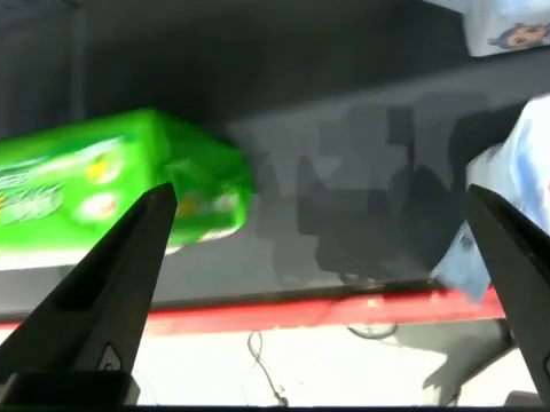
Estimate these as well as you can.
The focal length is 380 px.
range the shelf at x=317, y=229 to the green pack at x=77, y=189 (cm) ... 14.3
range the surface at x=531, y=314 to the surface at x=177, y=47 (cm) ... 31.9
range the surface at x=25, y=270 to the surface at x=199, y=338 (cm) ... 16.6
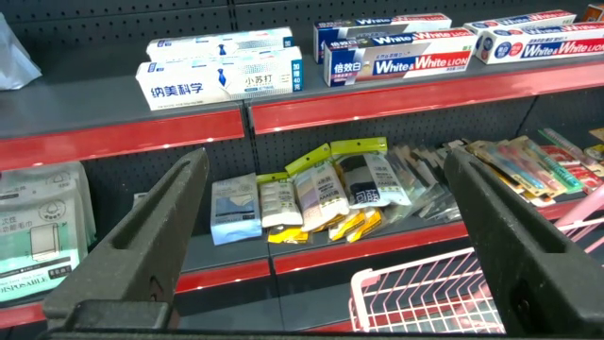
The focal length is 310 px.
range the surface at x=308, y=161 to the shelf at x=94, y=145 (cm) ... 51.9
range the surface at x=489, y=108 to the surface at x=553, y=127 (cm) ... 31.2
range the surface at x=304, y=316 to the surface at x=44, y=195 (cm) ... 77.8
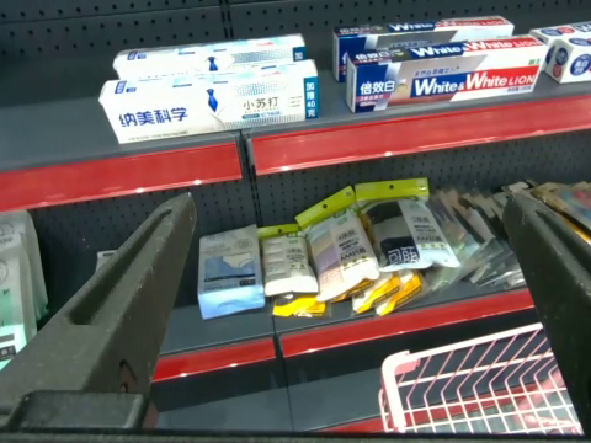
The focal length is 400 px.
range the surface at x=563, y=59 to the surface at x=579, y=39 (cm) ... 3.3
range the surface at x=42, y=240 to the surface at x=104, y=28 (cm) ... 46.0
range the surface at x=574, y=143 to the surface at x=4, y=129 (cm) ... 105.6
